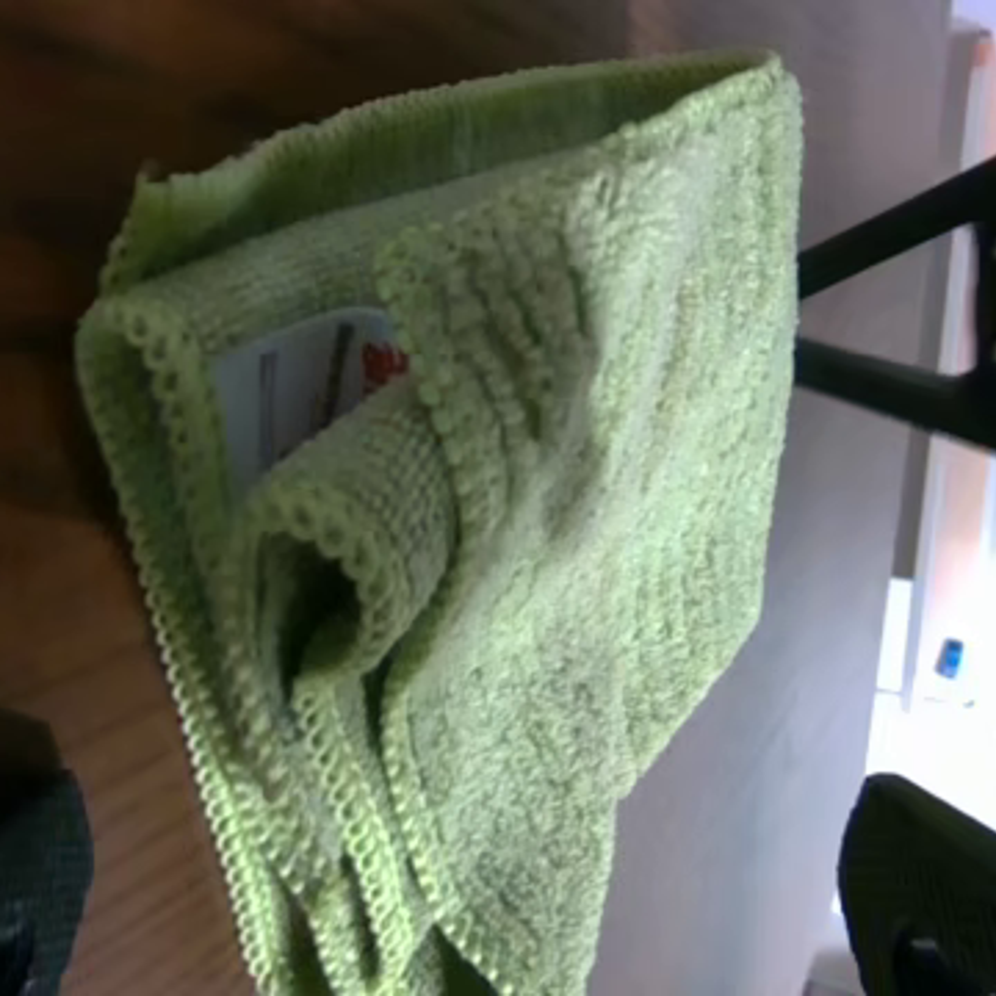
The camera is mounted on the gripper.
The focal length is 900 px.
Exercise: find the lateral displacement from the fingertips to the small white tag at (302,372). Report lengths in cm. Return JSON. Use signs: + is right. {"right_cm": -1.5}
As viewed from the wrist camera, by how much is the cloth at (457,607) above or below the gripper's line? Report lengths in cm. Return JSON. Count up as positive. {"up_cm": 2.1}
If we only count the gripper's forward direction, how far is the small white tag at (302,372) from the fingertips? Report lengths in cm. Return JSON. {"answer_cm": 1.9}
